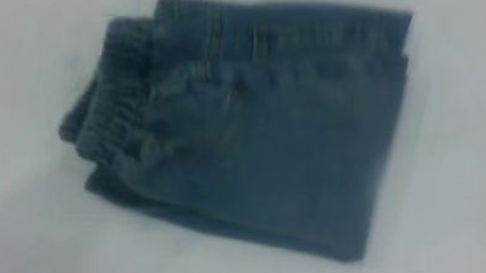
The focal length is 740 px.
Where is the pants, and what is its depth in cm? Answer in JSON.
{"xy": [280, 141], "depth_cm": 62.6}
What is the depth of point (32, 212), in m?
0.678
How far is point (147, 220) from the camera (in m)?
0.654
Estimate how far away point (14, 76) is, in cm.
74.3
